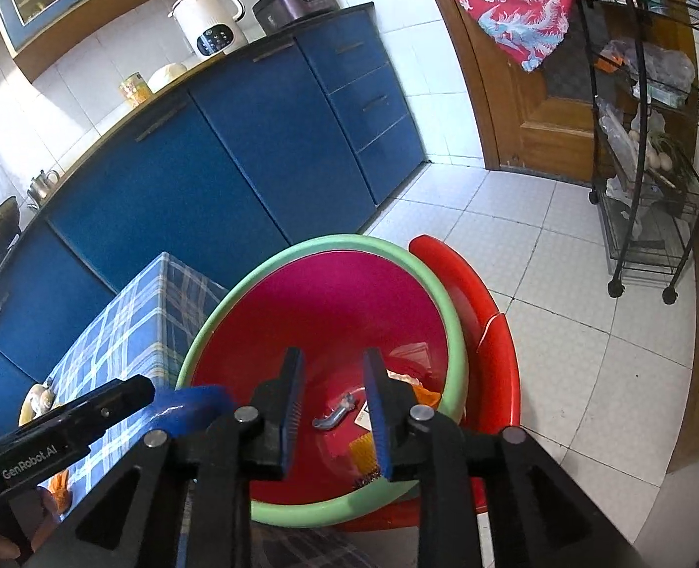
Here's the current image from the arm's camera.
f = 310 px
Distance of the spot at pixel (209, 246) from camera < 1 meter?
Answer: Yes
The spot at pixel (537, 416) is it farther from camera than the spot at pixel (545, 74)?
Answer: No
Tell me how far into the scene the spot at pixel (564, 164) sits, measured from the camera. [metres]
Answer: 0.843 meters
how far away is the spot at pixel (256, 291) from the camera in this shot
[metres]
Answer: 0.307 meters
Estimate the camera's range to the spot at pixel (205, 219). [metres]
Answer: 0.721 meters
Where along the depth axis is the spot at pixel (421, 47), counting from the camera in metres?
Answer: 0.849 meters
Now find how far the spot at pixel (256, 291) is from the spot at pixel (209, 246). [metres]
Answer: 0.535 meters
